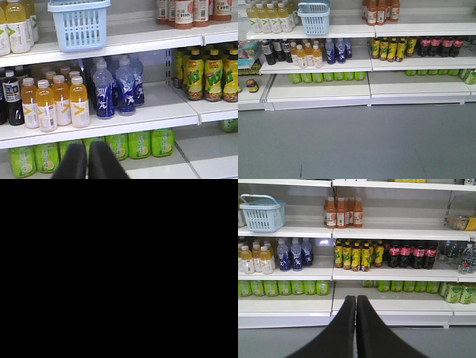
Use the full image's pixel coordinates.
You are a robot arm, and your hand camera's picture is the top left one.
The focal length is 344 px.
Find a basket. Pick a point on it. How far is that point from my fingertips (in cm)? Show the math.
Where the fingertips would meet: at (86, 166), depth: about 12.0 cm
Basket: at (79, 24), depth: about 98.0 cm
Forward = object depth - fingertip depth = 98.0 - 12.0 = 86.0 cm
Right of the fingertips: about -2.0 cm
Down from the fingertips: about -19.0 cm
Distance = sqrt(forward^2 + right^2 + down^2) = sqrt(86.0^2 + (-2.0)^2 + (-19.0)^2) = 88.1 cm
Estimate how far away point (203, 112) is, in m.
1.296
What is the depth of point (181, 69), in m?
1.346
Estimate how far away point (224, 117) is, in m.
1.295
